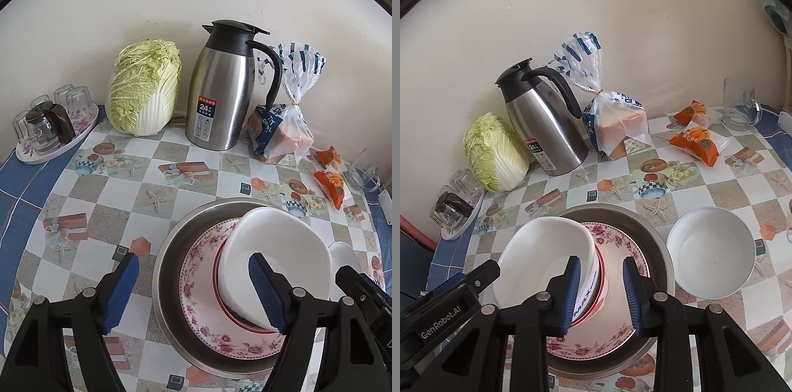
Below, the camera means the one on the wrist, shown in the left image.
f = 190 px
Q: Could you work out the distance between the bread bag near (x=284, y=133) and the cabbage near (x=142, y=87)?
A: approximately 268 mm
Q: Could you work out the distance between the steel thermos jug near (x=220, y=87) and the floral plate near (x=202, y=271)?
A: approximately 295 mm
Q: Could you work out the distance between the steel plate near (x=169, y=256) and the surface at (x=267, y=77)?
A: approximately 356 mm
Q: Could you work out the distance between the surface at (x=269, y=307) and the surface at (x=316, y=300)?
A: approximately 24 mm
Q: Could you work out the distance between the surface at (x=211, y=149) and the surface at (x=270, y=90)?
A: approximately 178 mm
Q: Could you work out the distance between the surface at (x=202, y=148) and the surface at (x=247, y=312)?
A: approximately 341 mm
